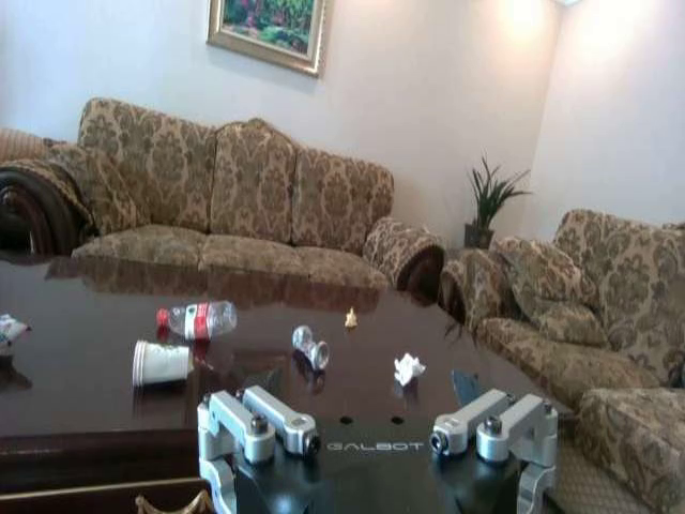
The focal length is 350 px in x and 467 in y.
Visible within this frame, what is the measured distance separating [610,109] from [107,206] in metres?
3.52

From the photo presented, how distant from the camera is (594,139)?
9.363 ft

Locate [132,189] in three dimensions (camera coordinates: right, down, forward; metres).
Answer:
(-1.293, -0.321, 2.095)

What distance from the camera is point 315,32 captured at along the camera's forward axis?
2.58m

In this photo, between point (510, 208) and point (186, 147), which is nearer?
point (186, 147)

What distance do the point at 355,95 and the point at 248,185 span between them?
40.96 inches

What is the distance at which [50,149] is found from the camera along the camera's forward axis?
1.66m

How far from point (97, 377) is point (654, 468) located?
154.5 centimetres

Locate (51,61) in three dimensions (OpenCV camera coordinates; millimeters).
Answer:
(-1830, -922, 2161)

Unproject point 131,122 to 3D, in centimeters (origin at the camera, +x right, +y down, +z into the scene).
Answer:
(-129.3, -61.8, 208.5)

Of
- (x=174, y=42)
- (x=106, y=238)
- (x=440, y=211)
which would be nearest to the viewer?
(x=106, y=238)

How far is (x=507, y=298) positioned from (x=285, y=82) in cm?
189.5

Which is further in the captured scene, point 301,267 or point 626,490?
point 301,267

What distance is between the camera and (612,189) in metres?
2.69

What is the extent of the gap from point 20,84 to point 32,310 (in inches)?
76.82

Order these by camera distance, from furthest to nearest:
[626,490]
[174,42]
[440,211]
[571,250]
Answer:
[440,211]
[174,42]
[571,250]
[626,490]

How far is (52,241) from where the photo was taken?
1.54 m

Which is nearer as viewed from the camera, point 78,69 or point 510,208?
point 78,69

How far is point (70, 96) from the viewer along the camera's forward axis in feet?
7.27

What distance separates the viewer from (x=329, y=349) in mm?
1008

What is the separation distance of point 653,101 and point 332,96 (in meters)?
2.32

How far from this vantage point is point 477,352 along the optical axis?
1213mm

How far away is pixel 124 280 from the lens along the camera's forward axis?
115.9 centimetres
